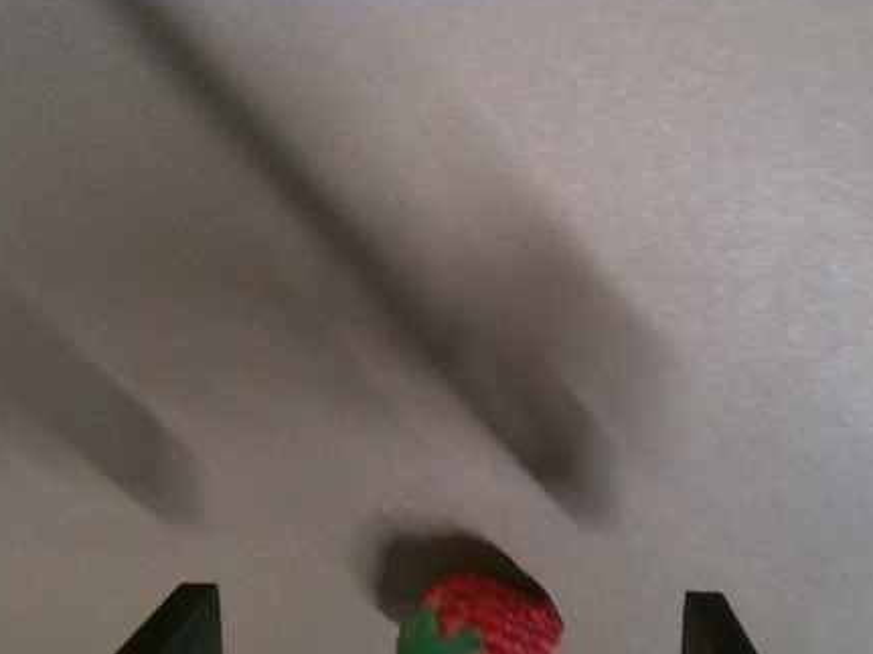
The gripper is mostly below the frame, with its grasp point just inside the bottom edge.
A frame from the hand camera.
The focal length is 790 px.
> Relative to my fingertips, how far to the side is the small red strawberry?
Right 0.5 centimetres.
> depth of the small red strawberry
~16.5 centimetres.
